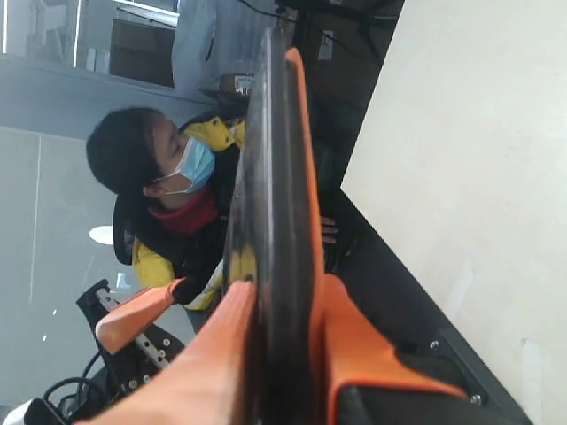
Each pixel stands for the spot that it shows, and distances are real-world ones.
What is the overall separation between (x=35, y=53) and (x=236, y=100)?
1.176 metres

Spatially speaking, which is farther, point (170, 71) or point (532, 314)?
point (170, 71)

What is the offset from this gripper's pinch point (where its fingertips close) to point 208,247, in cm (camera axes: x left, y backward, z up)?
(19.0, -99.5, -10.2)

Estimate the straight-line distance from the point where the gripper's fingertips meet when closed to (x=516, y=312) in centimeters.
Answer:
36.7

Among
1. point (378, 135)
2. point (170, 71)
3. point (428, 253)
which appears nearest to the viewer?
point (428, 253)

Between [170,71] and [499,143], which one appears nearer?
[499,143]

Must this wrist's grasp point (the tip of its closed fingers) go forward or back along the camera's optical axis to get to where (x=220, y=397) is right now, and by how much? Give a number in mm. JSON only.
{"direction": "back", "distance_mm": 53}

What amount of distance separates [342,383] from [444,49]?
1.986 feet

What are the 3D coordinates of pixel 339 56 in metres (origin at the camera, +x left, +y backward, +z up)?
(-0.222, -1.697, 0.536)

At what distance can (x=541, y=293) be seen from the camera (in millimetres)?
387

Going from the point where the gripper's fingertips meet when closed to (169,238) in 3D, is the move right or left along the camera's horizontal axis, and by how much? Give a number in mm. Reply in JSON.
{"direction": "left", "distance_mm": 284}

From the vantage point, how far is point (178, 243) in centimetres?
110.0

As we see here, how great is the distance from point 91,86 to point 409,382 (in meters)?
2.255

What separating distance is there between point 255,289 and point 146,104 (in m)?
2.046

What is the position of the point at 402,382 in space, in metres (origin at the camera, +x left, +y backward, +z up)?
(-0.019, -0.070, -0.030)

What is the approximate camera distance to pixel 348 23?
161.4 centimetres

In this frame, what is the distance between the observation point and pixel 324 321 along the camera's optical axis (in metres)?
0.093

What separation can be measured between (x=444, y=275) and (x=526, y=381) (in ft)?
0.477

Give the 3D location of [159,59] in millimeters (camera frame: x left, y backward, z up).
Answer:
(677, -2411, 740)

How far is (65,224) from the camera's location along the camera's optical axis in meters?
1.465

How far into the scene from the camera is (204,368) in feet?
0.249

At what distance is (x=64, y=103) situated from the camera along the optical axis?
5.707ft

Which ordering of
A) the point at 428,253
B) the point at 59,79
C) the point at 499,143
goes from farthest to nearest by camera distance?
the point at 59,79, the point at 428,253, the point at 499,143

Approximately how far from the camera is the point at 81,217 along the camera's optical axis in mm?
1471

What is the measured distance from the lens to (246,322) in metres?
0.093

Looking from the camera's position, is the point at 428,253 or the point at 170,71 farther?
the point at 170,71

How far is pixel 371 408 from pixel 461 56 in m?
0.573
